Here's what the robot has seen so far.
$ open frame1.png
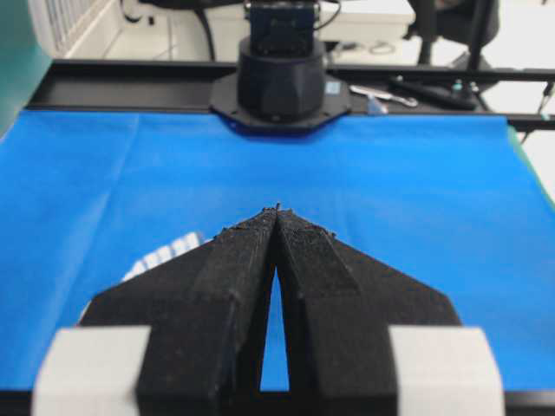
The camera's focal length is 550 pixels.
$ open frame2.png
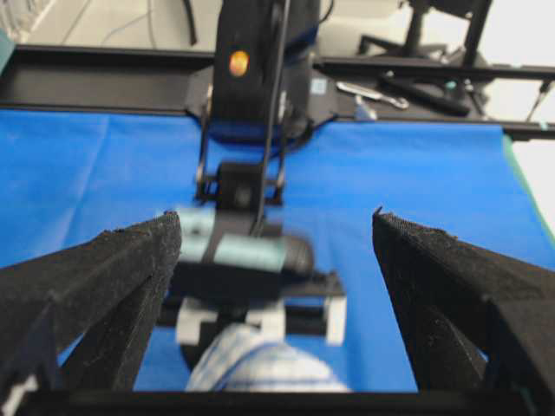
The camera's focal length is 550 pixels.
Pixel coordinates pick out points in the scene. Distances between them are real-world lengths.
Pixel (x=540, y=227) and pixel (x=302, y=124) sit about 11.9 inches from each other.
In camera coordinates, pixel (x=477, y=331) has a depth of 3.6 inches.
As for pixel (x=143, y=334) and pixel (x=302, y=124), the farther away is pixel (x=302, y=124).
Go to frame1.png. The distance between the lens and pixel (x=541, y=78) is 37.1 inches.
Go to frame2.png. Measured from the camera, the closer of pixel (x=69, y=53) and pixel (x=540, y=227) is pixel (x=540, y=227).
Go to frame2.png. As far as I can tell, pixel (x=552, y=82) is 35.1 inches from the camera.
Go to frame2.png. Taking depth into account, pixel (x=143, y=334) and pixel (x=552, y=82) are 36.6 inches apart.
